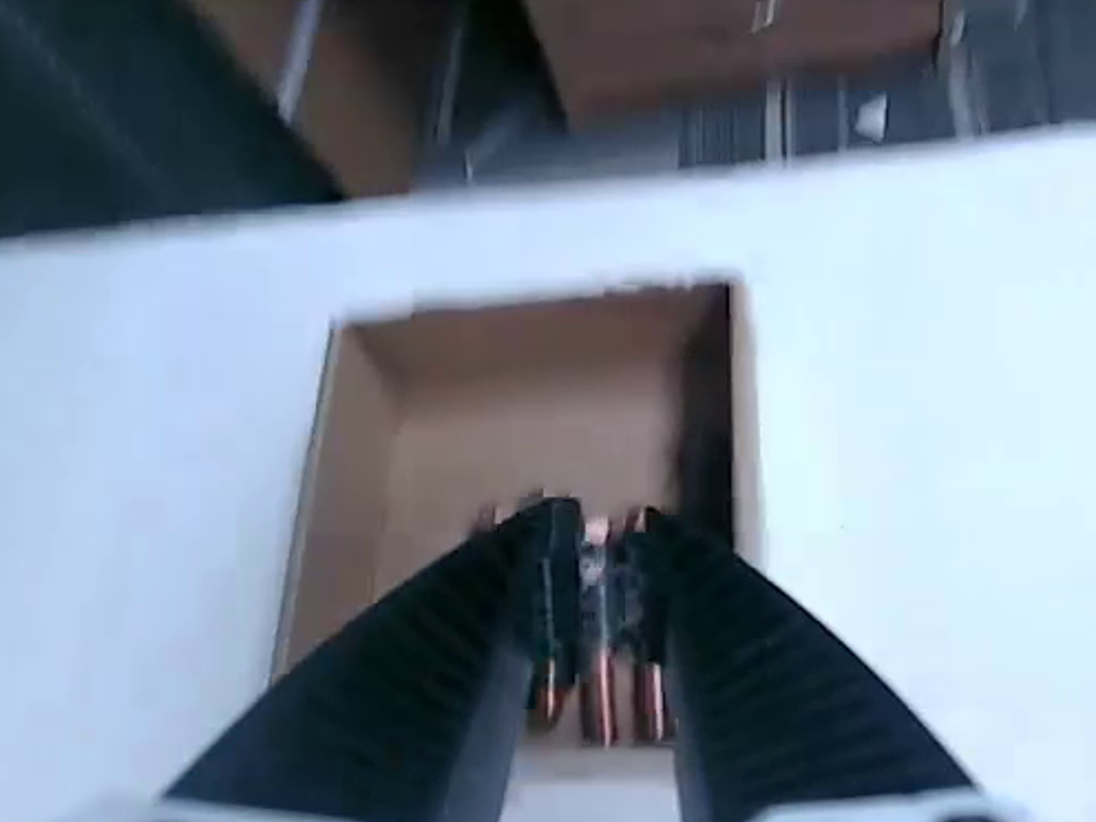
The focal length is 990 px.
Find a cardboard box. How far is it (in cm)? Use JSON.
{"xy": [604, 401], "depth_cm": 39.0}
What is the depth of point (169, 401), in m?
0.440
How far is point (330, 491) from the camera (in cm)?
35.3
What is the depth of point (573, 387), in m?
0.395
